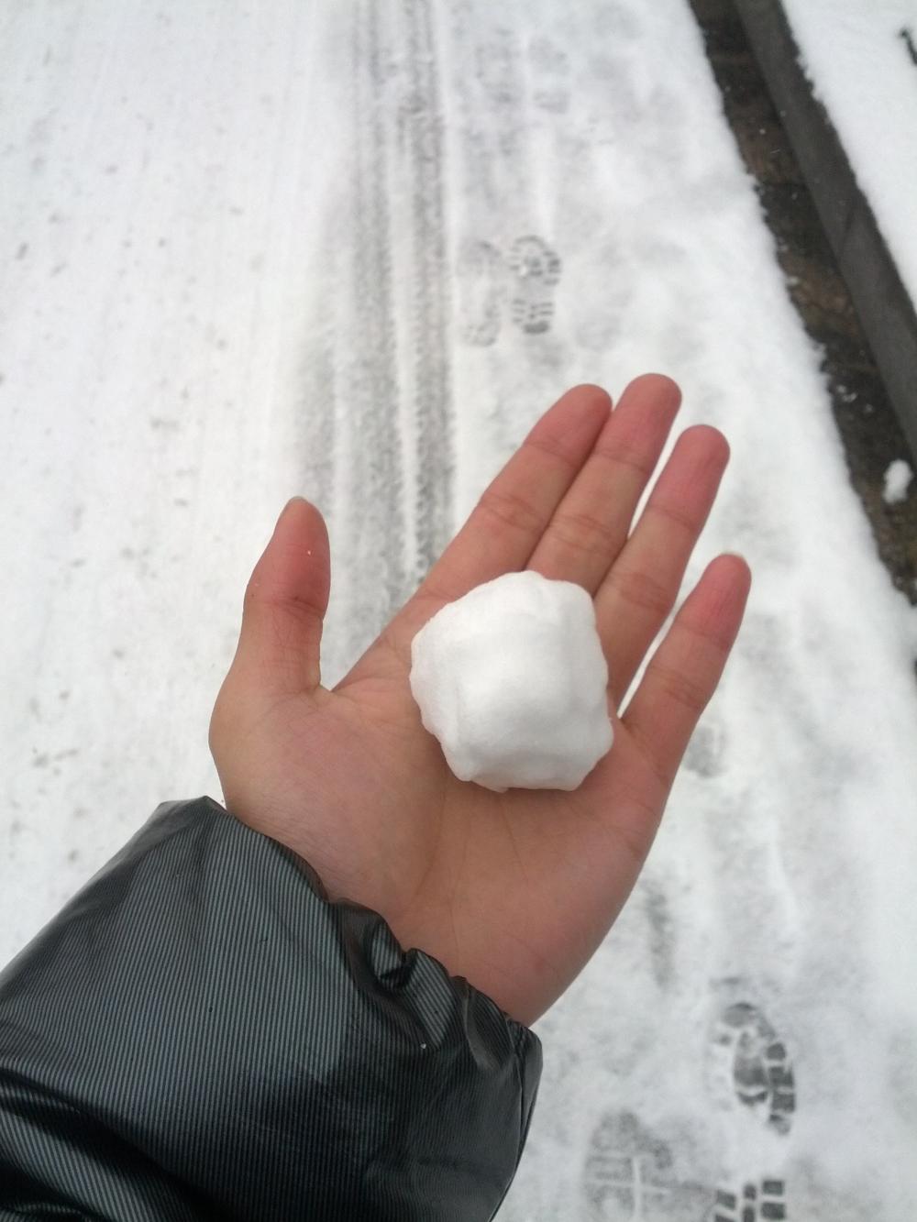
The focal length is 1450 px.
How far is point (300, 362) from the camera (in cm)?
58.9
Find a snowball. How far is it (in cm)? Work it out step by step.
Location: (513, 685)
Opposite edges: (490, 582), (541, 787)
Size in the image = sqrt((541 - 490)**2 + (787 - 582)**2) = 211 px
Physical size ~ 6.0 cm
Distance = focal length * physical size / size in the image = 1450 * 6.0 / 211 = 41.2 cm
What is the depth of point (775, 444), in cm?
55.9
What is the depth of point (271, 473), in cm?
56.1
